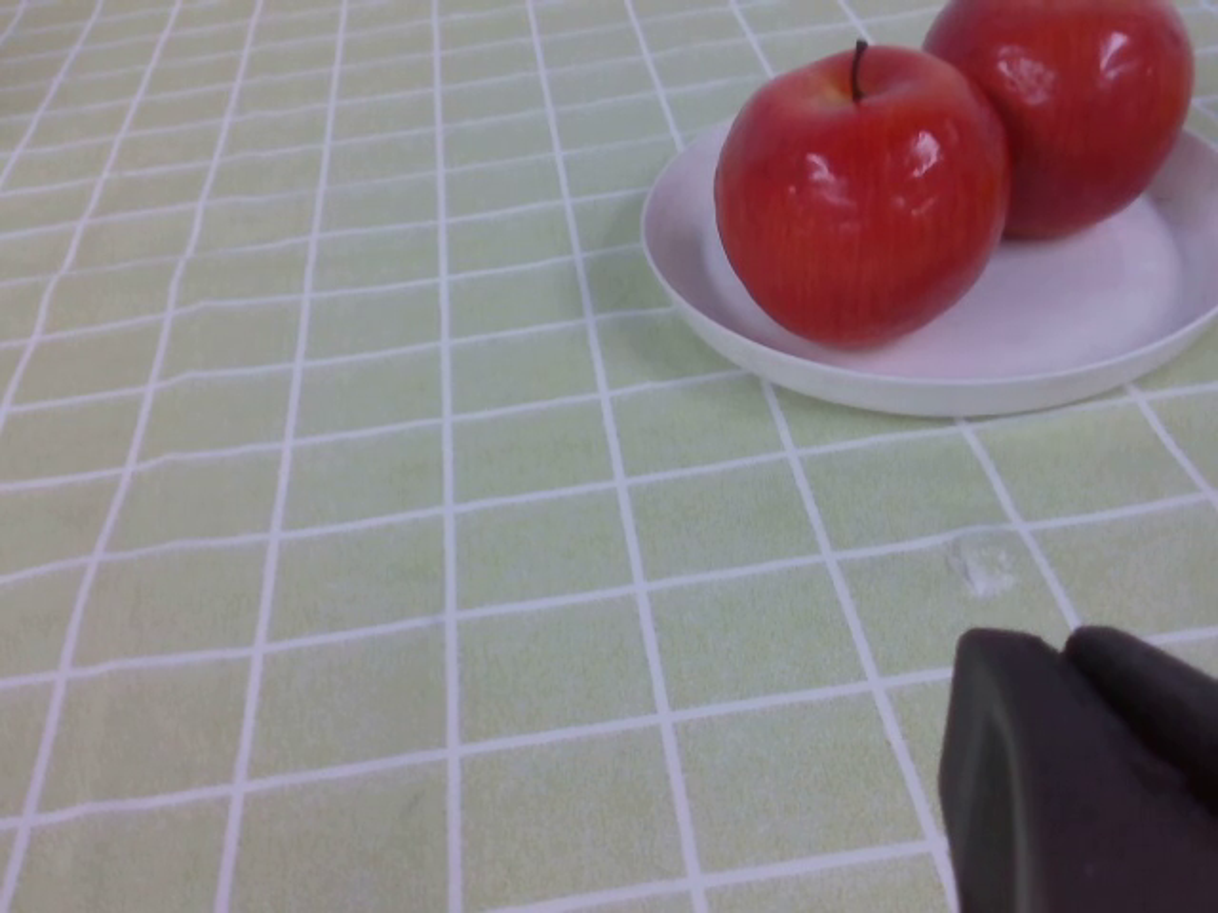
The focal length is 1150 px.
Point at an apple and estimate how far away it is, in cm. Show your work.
Location: (864, 166)
Edges: (801, 66), (928, 320)
Apparent span = √((928 − 801)² + (320 − 66)²) = 284 px
True span ≈ 8.1 cm
Distance = focal length × true span ÷ apparent span = 1150 × 8.1 ÷ 284 = 32.8 cm
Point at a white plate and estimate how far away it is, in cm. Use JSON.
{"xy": [1062, 322], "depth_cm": 35.0}
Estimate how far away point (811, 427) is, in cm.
33.2
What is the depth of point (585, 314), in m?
0.385
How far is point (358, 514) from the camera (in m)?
0.325
